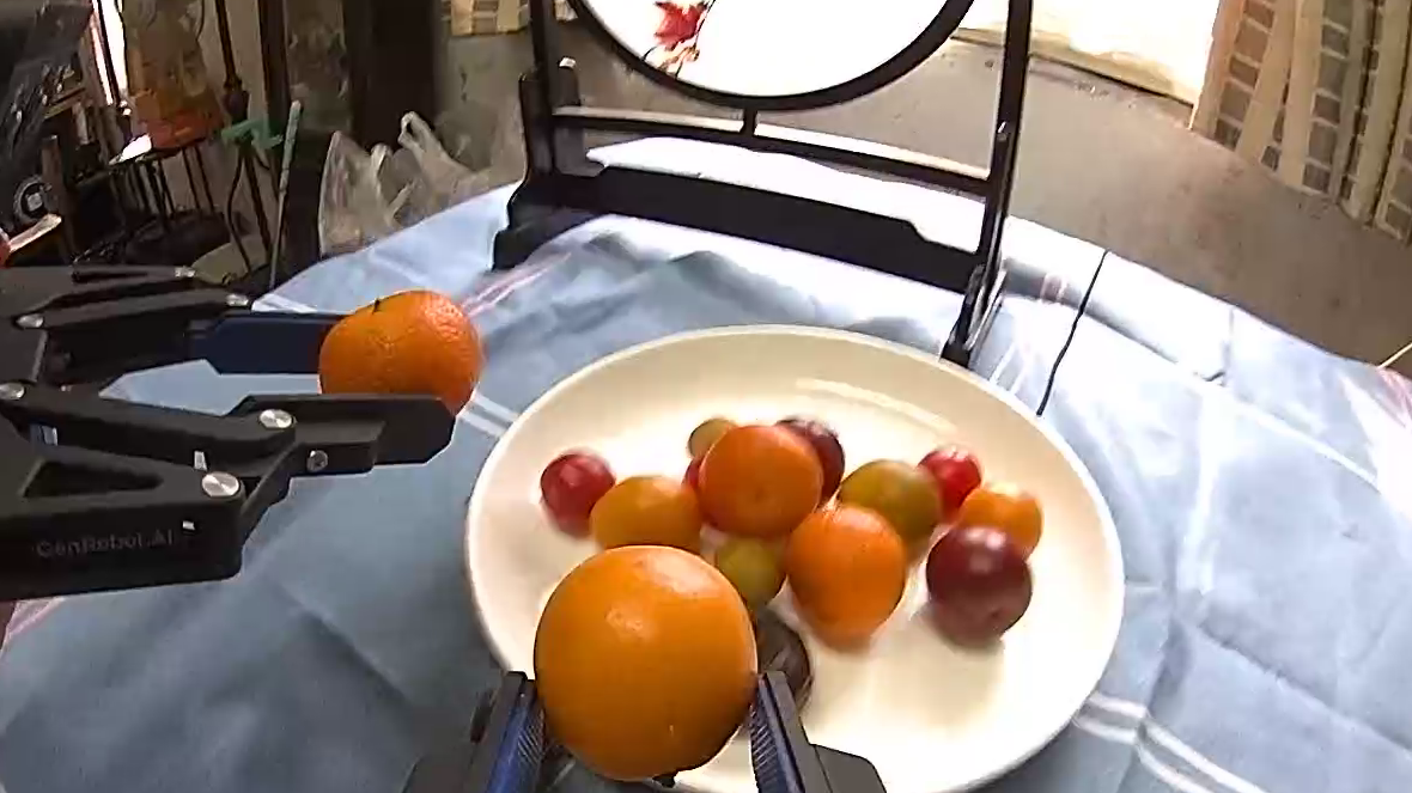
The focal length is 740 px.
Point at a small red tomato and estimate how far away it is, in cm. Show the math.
Location: (579, 477)
Edges: (554, 520), (592, 453)
Apparent size = √((592 - 554)² + (520 - 453)²) = 77 px
True size ≈ 3.0 cm
Distance = focal length · true size / apparent size = 740 · 3.0 / 77 = 28.8 cm
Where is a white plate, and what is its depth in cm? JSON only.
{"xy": [938, 715], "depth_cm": 23.0}
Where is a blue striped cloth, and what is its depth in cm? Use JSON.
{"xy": [1257, 662], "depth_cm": 23.5}
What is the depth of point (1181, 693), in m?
0.231
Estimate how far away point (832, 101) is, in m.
0.401
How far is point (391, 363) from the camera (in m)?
0.170
